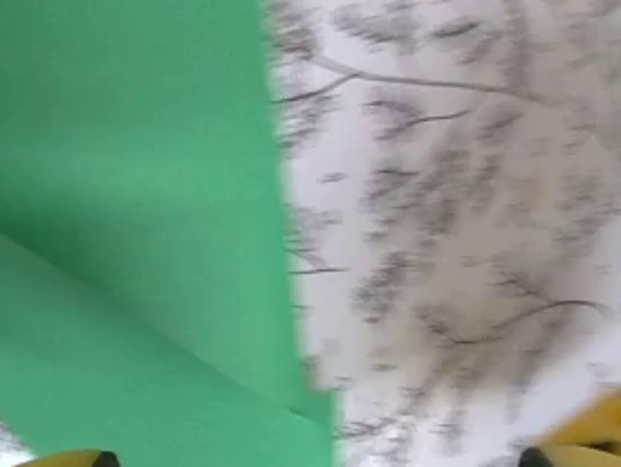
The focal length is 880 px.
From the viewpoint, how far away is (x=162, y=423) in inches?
6.03

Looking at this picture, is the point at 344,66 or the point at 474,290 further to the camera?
the point at 474,290

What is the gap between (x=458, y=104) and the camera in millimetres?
202

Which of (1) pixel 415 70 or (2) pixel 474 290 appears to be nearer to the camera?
(1) pixel 415 70

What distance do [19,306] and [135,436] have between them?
0.034 meters

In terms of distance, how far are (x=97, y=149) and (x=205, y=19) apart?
2.9cm

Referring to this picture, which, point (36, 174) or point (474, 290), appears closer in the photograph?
point (36, 174)

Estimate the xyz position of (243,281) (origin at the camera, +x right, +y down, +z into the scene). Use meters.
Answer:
(-0.012, 0.009, 0.160)

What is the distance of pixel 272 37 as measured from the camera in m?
0.156

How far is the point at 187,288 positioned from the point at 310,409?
0.047 meters

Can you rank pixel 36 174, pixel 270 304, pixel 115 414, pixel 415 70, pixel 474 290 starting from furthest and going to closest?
pixel 474 290 > pixel 415 70 > pixel 270 304 > pixel 115 414 > pixel 36 174

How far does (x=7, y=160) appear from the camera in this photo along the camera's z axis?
121 mm

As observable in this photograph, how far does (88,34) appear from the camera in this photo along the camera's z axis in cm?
12.5

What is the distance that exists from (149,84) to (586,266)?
0.174 meters

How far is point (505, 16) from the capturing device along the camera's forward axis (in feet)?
0.689

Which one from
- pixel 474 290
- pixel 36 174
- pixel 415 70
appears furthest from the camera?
pixel 474 290

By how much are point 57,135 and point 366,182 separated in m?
0.076

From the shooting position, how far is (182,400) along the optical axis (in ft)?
0.509

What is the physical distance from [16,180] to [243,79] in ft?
0.147

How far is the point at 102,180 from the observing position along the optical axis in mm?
131

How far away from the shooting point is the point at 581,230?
0.259 meters

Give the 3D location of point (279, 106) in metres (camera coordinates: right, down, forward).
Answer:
(-0.006, -0.023, 0.160)

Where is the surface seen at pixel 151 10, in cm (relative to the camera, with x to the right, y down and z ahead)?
(-2.4, -3.4, 13.2)
